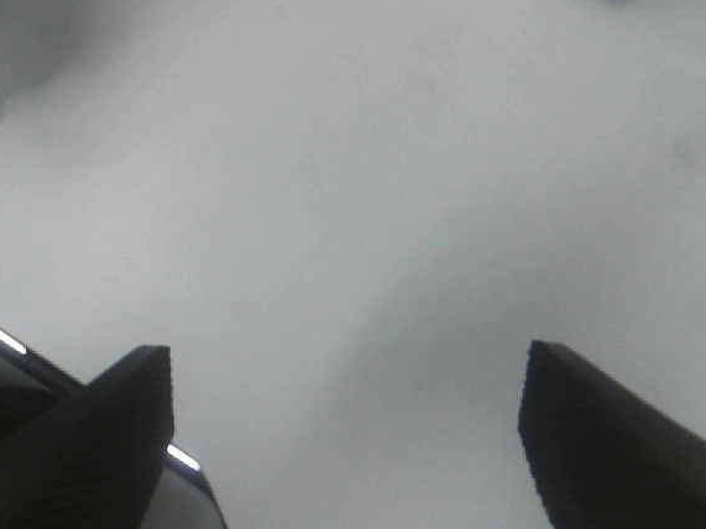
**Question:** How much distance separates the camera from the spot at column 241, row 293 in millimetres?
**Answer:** 308mm

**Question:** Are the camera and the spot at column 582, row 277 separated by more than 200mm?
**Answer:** yes

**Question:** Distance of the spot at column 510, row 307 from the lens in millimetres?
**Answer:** 316mm

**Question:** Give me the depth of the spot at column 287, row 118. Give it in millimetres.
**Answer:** 314mm

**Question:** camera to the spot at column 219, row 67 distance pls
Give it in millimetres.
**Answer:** 313mm

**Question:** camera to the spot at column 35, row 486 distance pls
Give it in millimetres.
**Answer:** 73mm

